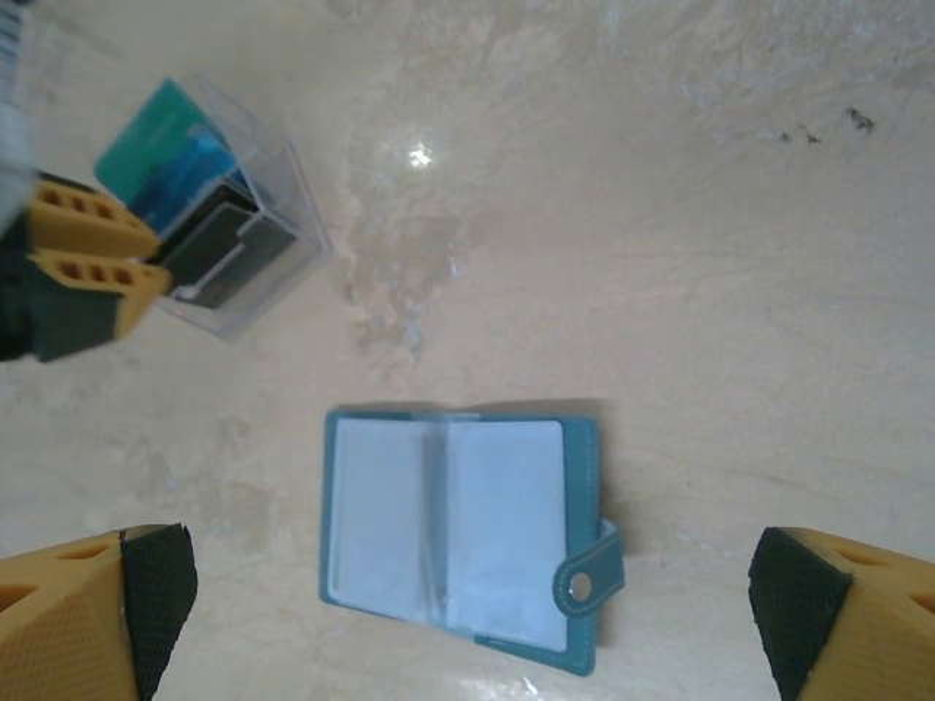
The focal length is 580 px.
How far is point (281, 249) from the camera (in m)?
0.361
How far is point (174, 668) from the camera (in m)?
0.375
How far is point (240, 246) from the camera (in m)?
0.348
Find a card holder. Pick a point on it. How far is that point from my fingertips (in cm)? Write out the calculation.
Where the fingertips would meet: at (468, 554), depth ≈ 9.4 cm
Card holder: at (462, 526), depth ≈ 27.1 cm
Forward = object depth - fingertip depth = 27.1 - 9.4 = 17.7 cm
Right of the fingertips ≈ -0.1 cm
Down from the fingertips ≈ 5.1 cm
Distance = sqrt(forward^2 + right^2 + down^2) = sqrt(17.7^2 + (-0.1)^2 + 5.1^2) = 18.4 cm
